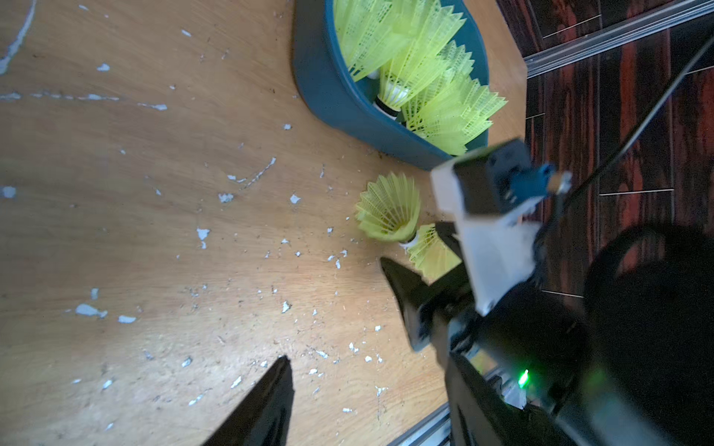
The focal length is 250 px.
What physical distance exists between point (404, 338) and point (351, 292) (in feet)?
0.354

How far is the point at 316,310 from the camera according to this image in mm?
216

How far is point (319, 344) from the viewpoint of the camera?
0.716 feet

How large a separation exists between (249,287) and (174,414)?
0.077 metres

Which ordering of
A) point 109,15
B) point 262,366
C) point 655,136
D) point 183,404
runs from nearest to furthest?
point 109,15, point 183,404, point 262,366, point 655,136

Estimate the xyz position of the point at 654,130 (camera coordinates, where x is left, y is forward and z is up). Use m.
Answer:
(-0.642, 0.549, 0.196)

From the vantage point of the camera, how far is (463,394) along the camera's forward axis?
7.4cm

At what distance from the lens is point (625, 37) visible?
590mm

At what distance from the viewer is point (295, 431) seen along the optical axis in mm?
202

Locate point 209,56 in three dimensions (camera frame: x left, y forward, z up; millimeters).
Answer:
(98, 160, 101)

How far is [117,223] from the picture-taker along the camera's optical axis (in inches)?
5.15

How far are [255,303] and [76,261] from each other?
3.64 inches

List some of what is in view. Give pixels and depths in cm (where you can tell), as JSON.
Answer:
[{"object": "storage box", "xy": [332, 96], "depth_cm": 17.4}, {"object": "shuttlecocks", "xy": [388, 210]}]

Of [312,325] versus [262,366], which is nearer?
[262,366]

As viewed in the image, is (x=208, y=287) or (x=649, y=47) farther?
(x=649, y=47)

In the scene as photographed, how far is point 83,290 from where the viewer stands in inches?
4.82

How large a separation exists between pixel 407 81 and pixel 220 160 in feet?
0.525

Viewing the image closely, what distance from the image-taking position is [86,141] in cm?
12.3
